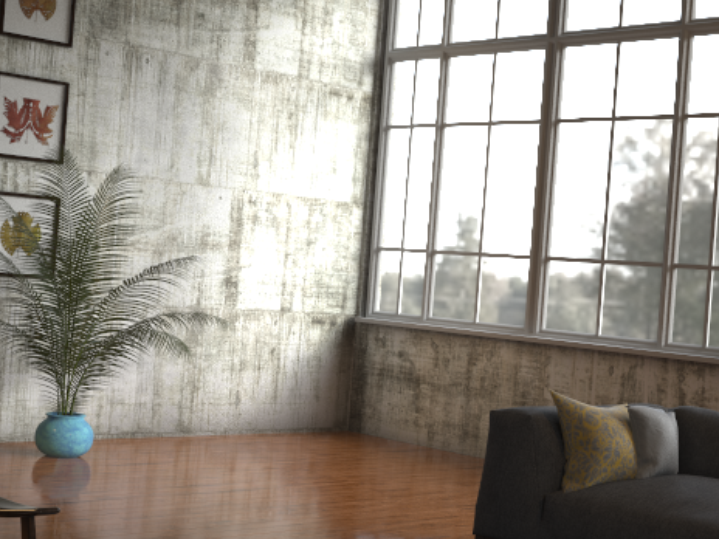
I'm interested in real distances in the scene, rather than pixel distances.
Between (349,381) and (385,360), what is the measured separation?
0.45m

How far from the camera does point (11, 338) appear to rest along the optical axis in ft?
31.6

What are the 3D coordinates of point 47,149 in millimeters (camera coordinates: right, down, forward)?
(-1983, -764, 8809)

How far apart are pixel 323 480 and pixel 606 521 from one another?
362 cm

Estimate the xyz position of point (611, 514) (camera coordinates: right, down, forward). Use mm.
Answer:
(1016, 990, 5511)

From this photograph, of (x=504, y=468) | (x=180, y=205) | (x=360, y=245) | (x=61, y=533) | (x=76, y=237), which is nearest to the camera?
(x=504, y=468)

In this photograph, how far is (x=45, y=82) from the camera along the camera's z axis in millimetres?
9678

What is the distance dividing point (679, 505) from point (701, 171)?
14.2 feet

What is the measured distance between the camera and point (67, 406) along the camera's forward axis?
30.1 ft

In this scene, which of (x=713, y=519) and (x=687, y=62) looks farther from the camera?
(x=687, y=62)

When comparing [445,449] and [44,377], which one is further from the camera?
[445,449]

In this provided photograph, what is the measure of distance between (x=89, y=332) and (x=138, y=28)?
2.44 metres

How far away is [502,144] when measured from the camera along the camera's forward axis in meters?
10.7

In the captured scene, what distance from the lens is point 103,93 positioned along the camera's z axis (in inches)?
394

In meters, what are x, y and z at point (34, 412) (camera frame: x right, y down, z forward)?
(-2.29, 1.01, 9.78)

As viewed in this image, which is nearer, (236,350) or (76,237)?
(76,237)

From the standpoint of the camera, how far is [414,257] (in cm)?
1135

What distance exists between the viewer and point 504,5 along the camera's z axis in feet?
35.2

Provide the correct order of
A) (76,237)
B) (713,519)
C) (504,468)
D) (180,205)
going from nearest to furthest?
(713,519) → (504,468) → (76,237) → (180,205)

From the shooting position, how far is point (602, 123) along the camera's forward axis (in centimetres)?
995

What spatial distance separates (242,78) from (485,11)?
200cm

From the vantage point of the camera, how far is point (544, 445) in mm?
5848

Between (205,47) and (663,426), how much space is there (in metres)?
5.80
